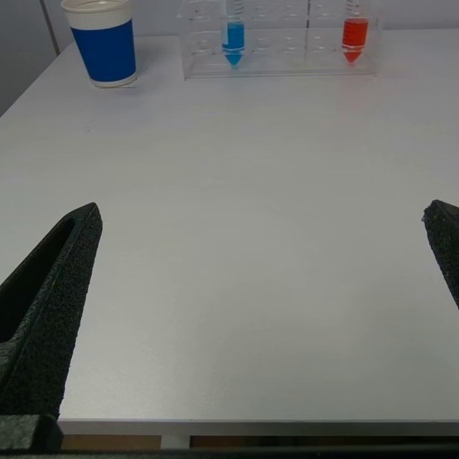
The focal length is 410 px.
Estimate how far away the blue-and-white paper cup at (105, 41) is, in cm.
46.6
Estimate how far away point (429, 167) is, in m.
0.356
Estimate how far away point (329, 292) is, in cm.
26.1
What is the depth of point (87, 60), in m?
0.485
